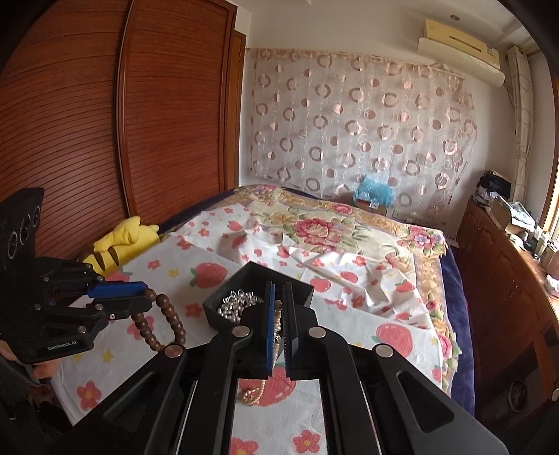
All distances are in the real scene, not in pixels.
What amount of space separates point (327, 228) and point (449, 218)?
1458mm

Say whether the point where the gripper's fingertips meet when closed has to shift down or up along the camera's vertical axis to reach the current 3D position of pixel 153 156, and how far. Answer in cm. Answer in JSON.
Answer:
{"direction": "up", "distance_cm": 42.4}

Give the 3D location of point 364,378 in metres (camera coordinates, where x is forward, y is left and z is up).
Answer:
(0.062, -0.032, -0.052)

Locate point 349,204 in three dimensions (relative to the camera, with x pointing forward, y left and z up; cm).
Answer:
(205.1, -71.0, 31.6)

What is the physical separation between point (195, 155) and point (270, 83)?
1.34 m

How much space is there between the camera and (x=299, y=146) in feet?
6.65

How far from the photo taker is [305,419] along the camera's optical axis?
200mm

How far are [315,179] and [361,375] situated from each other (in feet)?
7.13

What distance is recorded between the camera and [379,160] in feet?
5.80

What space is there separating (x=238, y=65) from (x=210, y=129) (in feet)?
4.06

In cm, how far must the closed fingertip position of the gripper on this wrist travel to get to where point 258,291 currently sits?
27.2

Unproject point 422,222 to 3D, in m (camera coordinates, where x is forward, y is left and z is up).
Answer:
(1.754, -1.394, 0.128)

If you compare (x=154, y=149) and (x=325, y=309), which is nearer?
(x=325, y=309)

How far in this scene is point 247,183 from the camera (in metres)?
2.48

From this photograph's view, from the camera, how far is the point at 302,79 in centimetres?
167.1

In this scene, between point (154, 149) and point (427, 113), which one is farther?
point (427, 113)

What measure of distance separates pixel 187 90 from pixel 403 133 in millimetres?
1740

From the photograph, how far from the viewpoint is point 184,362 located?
0.205 feet

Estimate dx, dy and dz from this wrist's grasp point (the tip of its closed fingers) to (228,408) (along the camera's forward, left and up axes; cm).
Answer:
(-8.2, 1.6, -1.5)

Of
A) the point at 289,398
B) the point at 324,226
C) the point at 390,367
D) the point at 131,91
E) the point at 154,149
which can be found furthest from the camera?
the point at 324,226

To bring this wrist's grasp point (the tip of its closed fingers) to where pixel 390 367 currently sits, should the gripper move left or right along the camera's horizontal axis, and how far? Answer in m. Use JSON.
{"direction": "right", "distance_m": 0.037}

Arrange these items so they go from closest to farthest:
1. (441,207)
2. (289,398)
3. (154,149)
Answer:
(289,398), (154,149), (441,207)

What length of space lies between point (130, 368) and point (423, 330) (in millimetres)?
511

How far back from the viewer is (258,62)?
1.72m

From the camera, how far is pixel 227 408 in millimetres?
47

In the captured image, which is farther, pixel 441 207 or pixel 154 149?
pixel 441 207

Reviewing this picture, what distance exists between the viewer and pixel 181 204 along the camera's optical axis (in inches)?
45.04
